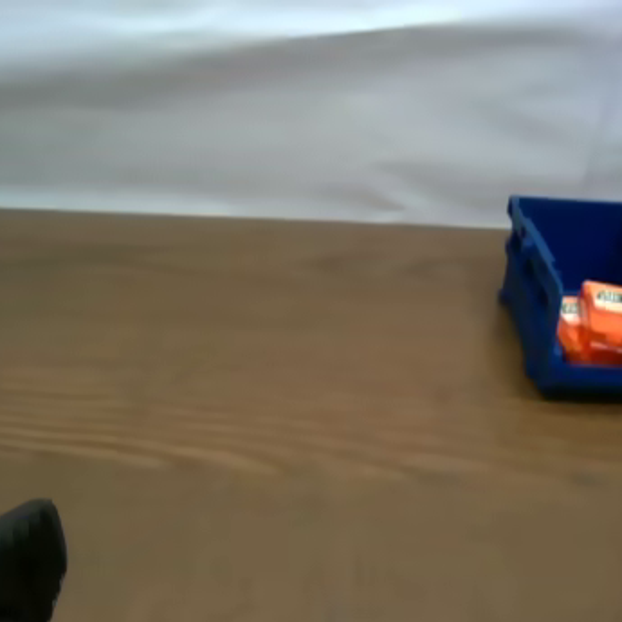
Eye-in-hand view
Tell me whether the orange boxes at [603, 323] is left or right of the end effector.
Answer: right
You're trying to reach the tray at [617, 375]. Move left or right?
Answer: right
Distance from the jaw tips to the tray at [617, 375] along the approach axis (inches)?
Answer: 9.8in
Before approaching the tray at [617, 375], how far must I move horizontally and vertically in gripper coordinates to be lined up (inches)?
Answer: right: 6.3in, then down: 4.5in
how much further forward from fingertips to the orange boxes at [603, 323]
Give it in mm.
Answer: 274mm
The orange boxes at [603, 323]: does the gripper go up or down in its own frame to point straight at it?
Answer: down
